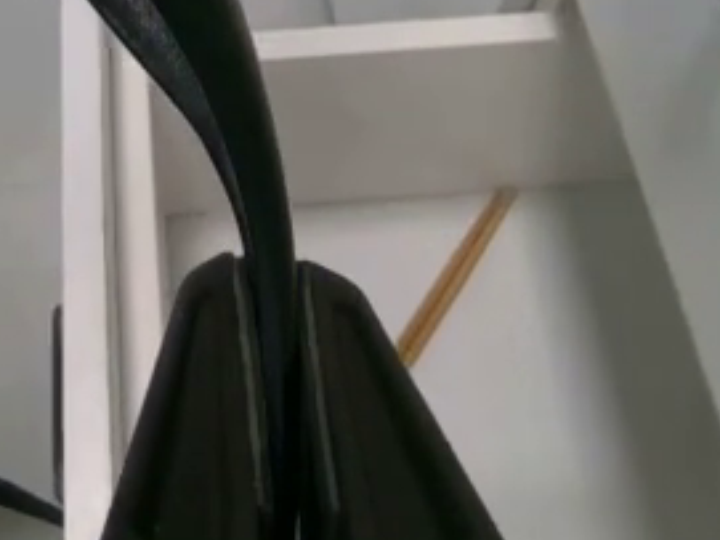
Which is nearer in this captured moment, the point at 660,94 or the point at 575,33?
the point at 660,94

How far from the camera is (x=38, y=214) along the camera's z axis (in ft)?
3.167

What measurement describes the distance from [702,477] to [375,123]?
27.4 cm

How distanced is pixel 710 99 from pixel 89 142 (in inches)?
9.49

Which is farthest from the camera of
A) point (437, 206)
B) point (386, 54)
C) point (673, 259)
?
point (437, 206)

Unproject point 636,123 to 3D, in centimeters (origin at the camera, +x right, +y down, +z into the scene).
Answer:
(10.6, -5.7, 37.2)

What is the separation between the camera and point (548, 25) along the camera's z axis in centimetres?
46.0

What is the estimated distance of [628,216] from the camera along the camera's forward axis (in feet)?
1.985

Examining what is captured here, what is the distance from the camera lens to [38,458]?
845 mm

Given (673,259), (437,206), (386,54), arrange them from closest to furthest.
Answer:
(673,259) < (386,54) < (437,206)

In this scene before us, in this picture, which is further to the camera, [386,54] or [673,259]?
[386,54]

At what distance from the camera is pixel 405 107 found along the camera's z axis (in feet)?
1.567

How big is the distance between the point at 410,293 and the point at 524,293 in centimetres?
7.2

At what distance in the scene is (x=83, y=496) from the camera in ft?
0.969

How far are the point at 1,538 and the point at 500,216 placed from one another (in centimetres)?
41.1

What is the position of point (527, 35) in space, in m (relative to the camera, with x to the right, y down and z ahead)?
(0.079, -0.115, 0.456)

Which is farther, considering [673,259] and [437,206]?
[437,206]

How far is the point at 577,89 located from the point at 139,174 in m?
0.236

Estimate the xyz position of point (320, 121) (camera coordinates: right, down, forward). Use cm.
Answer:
(-2.3, -7.9, 47.5)

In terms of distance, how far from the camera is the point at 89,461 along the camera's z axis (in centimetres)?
30.1

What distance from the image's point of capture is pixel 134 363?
0.348 m

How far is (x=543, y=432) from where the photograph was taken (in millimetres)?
530

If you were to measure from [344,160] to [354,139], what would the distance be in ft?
0.061
